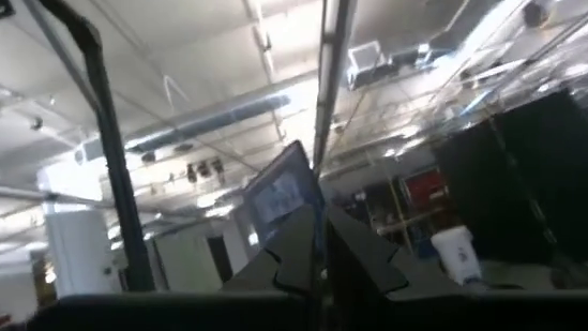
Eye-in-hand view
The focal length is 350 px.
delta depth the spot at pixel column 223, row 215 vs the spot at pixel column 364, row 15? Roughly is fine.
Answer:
6 feet
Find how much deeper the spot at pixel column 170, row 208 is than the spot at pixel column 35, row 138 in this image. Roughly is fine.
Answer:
5 feet
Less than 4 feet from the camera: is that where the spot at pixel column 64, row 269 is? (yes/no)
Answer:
no
